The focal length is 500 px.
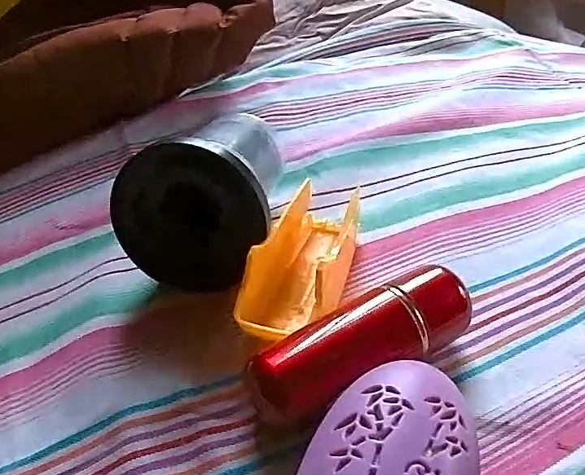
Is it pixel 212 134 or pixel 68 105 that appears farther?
pixel 68 105

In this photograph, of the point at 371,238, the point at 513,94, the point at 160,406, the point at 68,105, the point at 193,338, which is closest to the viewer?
the point at 160,406

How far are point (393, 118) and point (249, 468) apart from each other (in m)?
0.218

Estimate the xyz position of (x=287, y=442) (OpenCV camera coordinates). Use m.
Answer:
(-0.002, 0.055, 0.129)

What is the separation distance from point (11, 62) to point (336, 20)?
0.315 meters

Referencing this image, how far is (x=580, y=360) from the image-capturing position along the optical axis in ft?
0.469

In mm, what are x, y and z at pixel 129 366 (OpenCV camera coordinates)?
(-54, 39, 155)

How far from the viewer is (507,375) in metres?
0.142

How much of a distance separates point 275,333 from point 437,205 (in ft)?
0.350

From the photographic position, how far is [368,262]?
187 mm

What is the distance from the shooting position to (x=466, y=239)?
0.196m

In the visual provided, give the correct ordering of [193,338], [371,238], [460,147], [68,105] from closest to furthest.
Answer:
[193,338] → [371,238] → [460,147] → [68,105]

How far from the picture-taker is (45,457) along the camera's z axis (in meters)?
0.130

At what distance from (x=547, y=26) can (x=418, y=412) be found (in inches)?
37.46

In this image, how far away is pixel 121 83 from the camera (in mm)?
287

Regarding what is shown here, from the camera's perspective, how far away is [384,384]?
113 millimetres

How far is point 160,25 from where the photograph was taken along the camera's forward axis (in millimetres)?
281

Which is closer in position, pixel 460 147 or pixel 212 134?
pixel 212 134

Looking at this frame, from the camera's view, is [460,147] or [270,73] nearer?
[460,147]

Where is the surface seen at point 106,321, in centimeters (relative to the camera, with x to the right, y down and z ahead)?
(-6.8, 2.7, 17.3)

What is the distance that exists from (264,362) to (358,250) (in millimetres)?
78

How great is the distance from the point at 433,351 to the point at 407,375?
28 mm

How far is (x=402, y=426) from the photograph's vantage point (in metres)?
0.102
